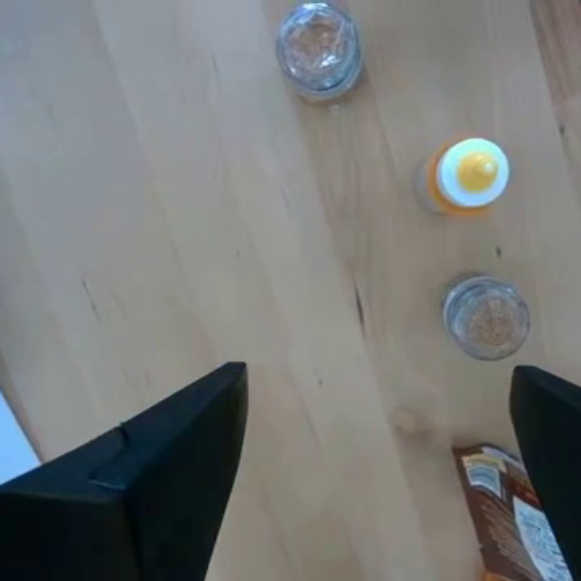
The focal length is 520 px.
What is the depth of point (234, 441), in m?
0.096
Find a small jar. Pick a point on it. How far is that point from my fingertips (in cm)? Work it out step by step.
Where the fingertips would meet: pixel (377, 387), depth ≈ 11.0 cm
Small jar: pixel (486, 317), depth ≈ 25.5 cm
Ahead = object depth - fingertip depth = 25.5 - 11.0 = 14.5 cm
Right of the fingertips ≈ 6.7 cm
Down from the fingertips ≈ -0.9 cm
Distance = sqrt(ahead^2 + right^2 + down^2) = sqrt(14.5^2 + 6.7^2 + (-0.9)^2) = 16.0 cm
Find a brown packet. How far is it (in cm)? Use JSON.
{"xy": [512, 520], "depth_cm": 26.3}
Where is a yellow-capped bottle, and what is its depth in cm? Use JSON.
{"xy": [468, 175], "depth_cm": 20.6}
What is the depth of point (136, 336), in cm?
33.6
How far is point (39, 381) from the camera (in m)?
0.347
